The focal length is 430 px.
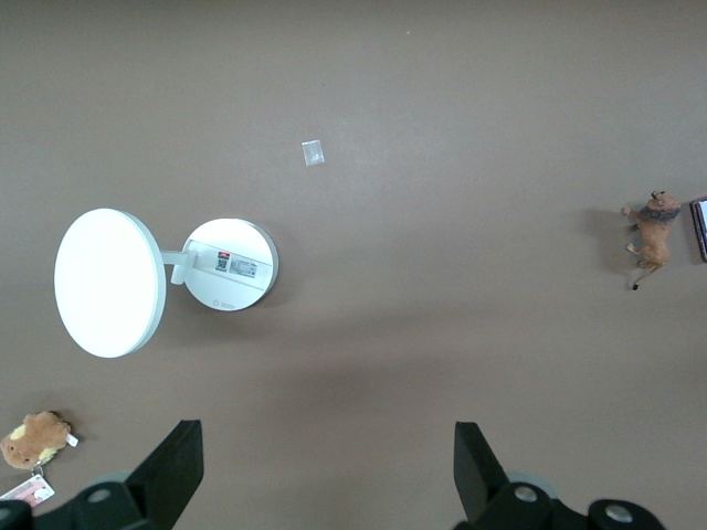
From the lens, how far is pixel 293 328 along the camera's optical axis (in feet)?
1.907

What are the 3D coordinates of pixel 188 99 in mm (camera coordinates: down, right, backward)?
(-220, -218, -550)

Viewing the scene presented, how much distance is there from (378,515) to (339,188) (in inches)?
18.24

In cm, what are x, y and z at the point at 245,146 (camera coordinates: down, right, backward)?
(-16.1, -14.5, -55.6)

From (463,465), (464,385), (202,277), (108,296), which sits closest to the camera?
(463,465)

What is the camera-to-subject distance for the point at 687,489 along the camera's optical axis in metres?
0.604

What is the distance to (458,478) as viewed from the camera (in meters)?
0.144

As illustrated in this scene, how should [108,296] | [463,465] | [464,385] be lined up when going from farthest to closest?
[464,385]
[108,296]
[463,465]

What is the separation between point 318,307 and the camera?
1.897 ft

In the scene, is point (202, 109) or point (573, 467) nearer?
point (202, 109)

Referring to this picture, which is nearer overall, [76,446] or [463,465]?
[463,465]

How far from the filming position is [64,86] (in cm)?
54.7

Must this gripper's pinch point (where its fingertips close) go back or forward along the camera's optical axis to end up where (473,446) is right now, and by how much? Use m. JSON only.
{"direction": "back", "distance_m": 0.035}

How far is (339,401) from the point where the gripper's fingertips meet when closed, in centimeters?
44.4

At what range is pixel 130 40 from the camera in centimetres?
54.2

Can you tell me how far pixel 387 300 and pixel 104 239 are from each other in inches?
13.72

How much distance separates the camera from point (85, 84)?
1.796 ft

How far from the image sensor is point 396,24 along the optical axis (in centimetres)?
54.1

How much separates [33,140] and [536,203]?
66.5cm

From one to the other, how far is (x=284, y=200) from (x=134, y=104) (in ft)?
0.753

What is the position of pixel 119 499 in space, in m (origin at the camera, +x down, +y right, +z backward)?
(0.055, -0.057, -0.102)

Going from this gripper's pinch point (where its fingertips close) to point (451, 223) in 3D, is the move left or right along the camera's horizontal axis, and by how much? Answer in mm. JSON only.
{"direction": "right", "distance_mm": 135}

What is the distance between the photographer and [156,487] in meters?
0.116

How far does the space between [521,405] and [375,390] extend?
8.09 inches

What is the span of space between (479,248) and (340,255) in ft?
0.609

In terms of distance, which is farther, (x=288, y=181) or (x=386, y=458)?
(x=386, y=458)

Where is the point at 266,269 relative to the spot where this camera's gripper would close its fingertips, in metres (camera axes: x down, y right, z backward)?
(-0.062, -0.105, -0.384)
